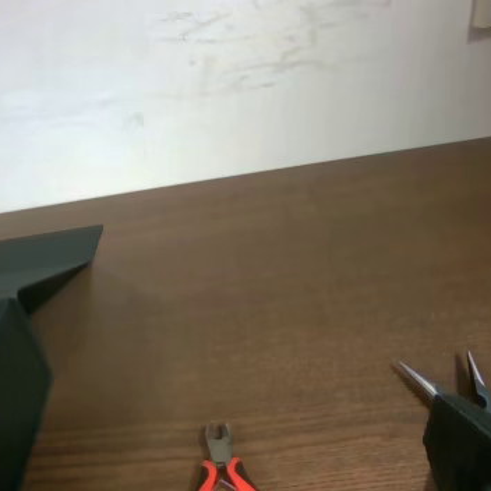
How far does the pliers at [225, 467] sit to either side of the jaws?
Should be 1.0 centimetres right.
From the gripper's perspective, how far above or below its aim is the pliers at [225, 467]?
Roughly 15.6 centimetres down.
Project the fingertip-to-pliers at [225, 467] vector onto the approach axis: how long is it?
About 11.6 centimetres.
